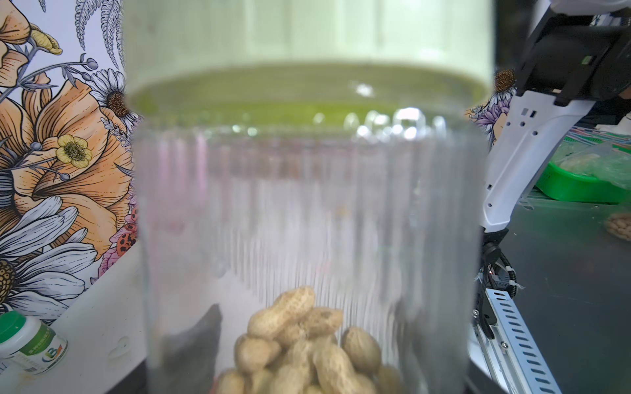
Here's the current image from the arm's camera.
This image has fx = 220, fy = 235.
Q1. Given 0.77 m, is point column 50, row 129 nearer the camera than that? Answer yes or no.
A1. yes

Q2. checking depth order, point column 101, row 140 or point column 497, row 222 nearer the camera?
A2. point column 497, row 222

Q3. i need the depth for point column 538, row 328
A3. about 0.38 m

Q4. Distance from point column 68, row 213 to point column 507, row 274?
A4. about 0.90 m

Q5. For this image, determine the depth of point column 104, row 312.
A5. about 0.44 m

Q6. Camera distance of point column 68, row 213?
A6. about 0.45 m

